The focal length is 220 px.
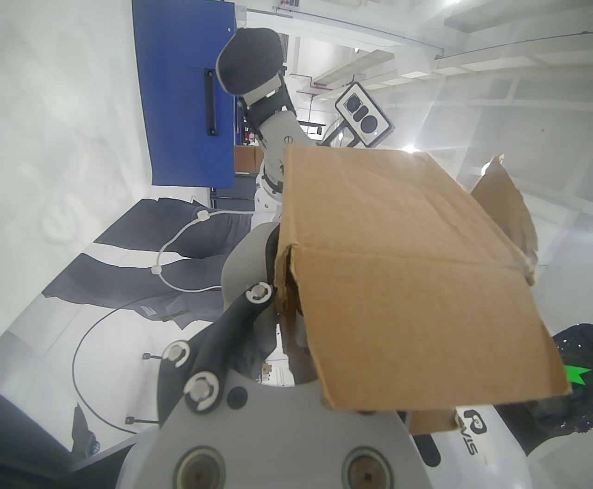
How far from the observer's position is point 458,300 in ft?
0.229

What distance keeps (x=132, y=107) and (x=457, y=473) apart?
761 millimetres

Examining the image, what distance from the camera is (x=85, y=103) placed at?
272 mm

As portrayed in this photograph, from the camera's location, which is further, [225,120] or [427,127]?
[427,127]

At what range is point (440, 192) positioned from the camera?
10.3cm

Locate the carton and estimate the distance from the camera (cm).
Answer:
(393,259), 7.7 cm

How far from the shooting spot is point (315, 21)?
14.823 ft

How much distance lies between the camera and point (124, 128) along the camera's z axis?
0.377m

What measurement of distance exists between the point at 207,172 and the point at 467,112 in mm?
6332

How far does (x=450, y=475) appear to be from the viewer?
0.810ft

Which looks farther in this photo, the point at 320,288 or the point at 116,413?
the point at 116,413

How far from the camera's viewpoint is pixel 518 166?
3891 millimetres

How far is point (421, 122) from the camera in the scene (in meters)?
5.448

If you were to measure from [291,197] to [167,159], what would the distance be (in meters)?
0.550

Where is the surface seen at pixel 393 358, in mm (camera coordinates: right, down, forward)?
(29, 32, 61)

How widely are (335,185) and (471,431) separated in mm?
400

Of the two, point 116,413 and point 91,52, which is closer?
point 91,52

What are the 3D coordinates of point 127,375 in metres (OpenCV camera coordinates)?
(-1.186, 0.968, 1.562)
